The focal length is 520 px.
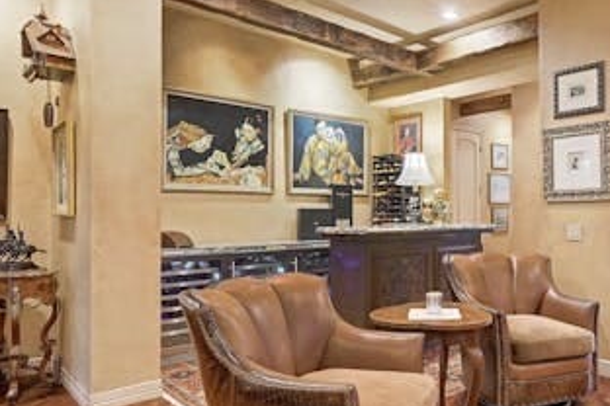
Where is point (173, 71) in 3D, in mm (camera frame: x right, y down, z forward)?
(-1168, -1249, 5412)

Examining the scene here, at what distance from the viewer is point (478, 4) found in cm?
459

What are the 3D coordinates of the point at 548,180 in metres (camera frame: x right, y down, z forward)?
(2.01, -0.19, 4.01)

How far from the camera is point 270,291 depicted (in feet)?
8.44

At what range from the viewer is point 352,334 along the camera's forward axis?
2.65 m

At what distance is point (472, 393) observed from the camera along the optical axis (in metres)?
2.58

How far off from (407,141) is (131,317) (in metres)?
4.34

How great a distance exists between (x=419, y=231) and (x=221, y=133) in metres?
2.33

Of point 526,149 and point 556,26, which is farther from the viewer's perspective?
point 526,149

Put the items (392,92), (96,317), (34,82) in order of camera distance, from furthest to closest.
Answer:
(392,92) → (34,82) → (96,317)

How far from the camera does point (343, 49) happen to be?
503 centimetres

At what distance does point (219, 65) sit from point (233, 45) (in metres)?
0.27

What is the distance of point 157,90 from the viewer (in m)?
3.83

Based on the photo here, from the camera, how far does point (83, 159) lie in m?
3.69

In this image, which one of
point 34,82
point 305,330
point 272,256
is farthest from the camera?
point 272,256

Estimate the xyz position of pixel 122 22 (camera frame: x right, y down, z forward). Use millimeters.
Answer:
(-1095, -1145, 3694)

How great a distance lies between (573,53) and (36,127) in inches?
164

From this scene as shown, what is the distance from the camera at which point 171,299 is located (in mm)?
4842

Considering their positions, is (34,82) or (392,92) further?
(392,92)

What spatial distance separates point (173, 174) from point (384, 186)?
2.51 metres

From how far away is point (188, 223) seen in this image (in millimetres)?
5546

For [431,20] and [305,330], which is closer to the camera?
[305,330]

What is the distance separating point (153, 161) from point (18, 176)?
1.30 metres
